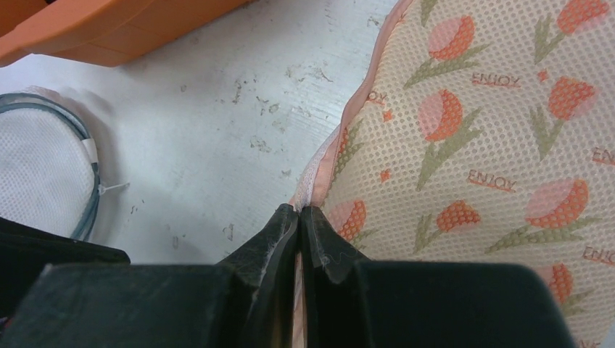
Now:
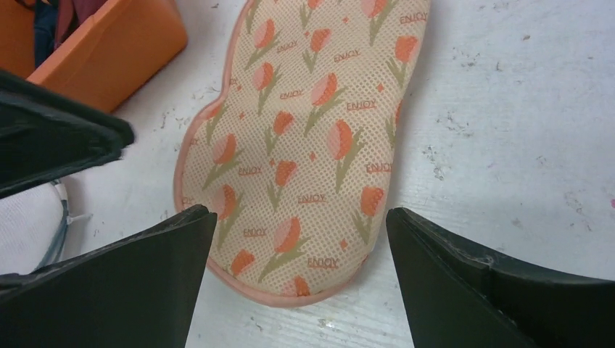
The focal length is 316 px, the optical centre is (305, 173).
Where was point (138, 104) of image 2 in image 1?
[196, 46]
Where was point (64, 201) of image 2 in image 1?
[94, 164]
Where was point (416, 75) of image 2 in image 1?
out of view
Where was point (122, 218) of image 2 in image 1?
[169, 208]
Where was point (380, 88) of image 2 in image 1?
out of view
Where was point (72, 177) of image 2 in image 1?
[98, 119]
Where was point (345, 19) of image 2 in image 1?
out of view
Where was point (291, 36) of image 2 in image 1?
[506, 65]
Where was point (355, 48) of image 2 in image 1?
out of view
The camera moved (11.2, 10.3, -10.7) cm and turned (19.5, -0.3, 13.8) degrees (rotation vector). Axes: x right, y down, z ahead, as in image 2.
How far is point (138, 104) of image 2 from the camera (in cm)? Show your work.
In image 1: (196, 46)
Lens distortion: small
Corrected for the turn = (196, 46) rotated by (-19.5, 0.3, -13.8) degrees = (191, 186)
Shift in y = 186 - 104 = 82 px
Pixels from centre = 186 - 173 = 13 px
Depth = (focal length · move down - pixels from centre · move ahead) / shift = (316 · 10.3 - 13 · (-10.7)) / 82 = (3254.8 - (-139.1)) / 82 = 3393.9 / 82 = 41.4 cm
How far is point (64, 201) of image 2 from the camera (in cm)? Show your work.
In image 1: (94, 164)
Lens distortion: small
Corrected for the turn = (94, 164) rotated by (-19.5, 0.3, -13.8) degrees = (98, 330)
Shift in y = 330 - 201 = 129 px
Pixels from centre = 330 - 173 = 157 px
Depth = (focal length · move down - pixels from centre · move ahead) / shift = (316 · 10.3 - 157 · (-10.7)) / 129 = (3254.8 - (-1679.9)) / 129 = 4934.7 / 129 = 38.3 cm
